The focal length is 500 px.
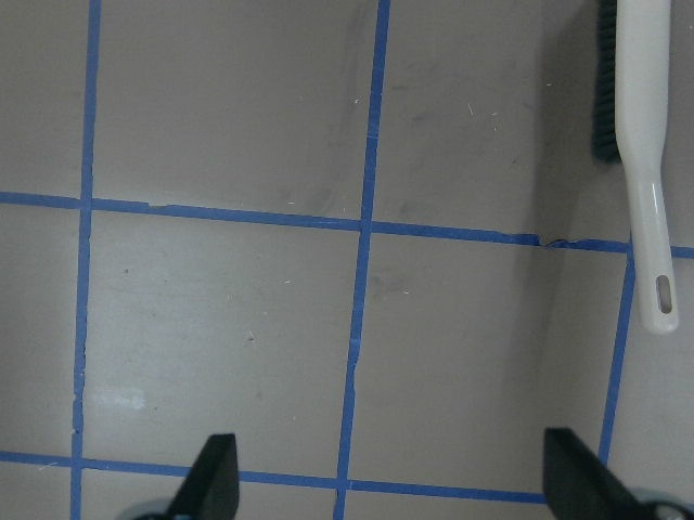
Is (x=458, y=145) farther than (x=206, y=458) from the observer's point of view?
Yes

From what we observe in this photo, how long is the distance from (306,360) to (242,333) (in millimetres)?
62

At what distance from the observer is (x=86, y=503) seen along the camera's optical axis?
468 mm

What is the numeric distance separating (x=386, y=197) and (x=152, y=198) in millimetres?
204

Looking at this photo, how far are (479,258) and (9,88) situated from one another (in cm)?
43.1

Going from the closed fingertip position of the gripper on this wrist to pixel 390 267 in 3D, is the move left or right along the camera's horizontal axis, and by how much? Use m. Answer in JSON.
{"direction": "right", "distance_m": 0.025}

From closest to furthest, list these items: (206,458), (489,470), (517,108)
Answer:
(206,458), (517,108), (489,470)

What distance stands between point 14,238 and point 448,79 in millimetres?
402

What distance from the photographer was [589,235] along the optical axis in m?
0.444

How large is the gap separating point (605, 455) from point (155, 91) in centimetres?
51.9

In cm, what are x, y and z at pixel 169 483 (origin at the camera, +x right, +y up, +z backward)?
(-16.6, -20.6, -46.6)

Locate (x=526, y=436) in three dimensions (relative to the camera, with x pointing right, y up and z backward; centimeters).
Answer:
(16.4, -16.1, -46.3)

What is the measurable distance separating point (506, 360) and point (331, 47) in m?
0.315

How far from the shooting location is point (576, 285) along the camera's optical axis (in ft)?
1.471

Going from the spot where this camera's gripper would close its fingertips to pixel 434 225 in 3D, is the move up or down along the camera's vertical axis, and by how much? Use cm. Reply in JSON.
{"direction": "up", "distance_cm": 8.9}

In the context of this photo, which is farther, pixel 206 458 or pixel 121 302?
pixel 121 302

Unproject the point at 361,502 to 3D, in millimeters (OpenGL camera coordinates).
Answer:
(12, -225, -469)

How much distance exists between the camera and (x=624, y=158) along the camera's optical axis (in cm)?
38.8

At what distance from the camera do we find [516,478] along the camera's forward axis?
46.7 centimetres

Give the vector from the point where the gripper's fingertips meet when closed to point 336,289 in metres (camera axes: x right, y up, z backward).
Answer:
(-0.023, 0.033, -0.287)

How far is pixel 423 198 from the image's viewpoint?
439 millimetres

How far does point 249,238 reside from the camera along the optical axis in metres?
0.442

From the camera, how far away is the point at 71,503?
0.468m

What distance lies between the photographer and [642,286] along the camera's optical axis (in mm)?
368

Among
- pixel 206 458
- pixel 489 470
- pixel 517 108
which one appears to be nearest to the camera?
pixel 206 458

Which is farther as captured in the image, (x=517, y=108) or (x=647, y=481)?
(x=647, y=481)

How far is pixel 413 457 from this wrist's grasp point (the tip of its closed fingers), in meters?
0.332
